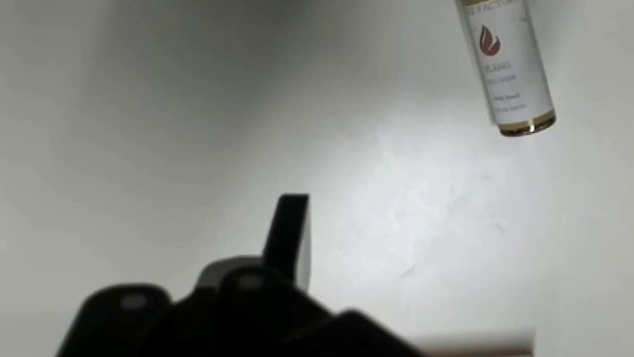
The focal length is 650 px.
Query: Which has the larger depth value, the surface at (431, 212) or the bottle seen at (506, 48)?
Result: The surface at (431, 212), it's more distant.
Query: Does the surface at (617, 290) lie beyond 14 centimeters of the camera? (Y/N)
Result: Y
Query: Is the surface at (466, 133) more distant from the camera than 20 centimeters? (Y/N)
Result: Y
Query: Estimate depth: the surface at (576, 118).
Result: Looks like 28.1 centimeters.
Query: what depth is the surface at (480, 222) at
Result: Depth: 29.3 centimeters.
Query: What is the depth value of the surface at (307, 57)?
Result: Looks like 27.5 centimeters.
